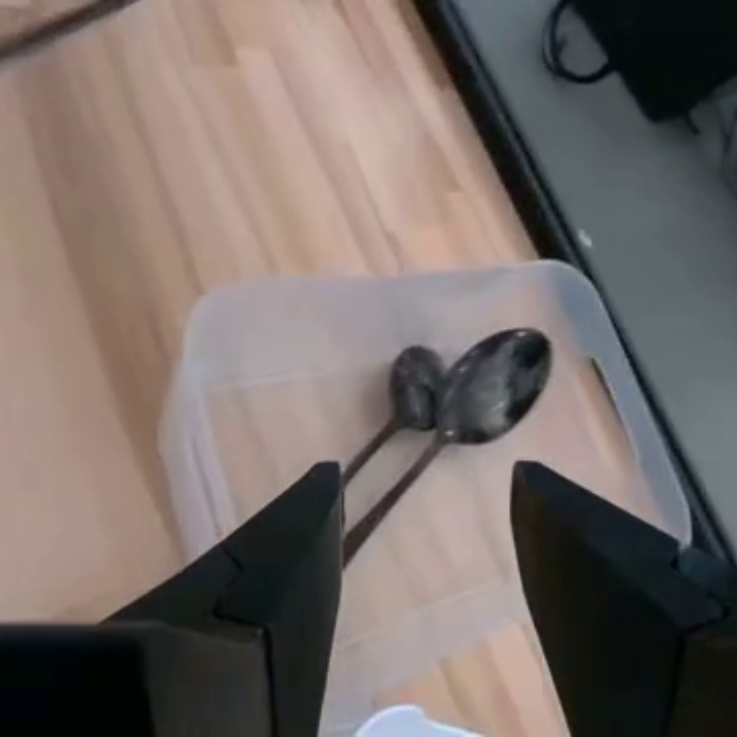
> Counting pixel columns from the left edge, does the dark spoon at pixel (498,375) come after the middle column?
yes
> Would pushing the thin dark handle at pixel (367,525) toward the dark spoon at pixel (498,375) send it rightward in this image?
yes
